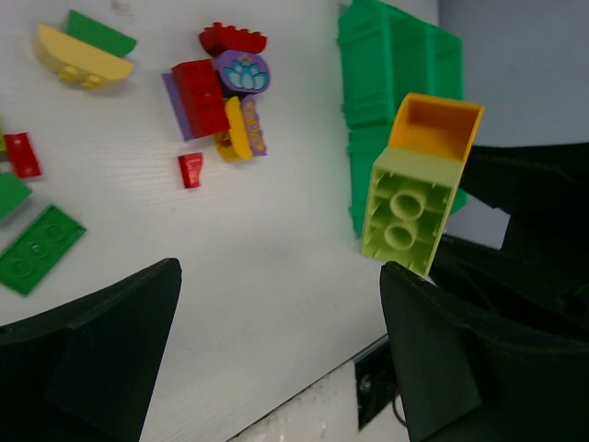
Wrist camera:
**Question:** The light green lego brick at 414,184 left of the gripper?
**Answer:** No.

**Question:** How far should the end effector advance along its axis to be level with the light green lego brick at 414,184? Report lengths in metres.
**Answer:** 0.022 m.

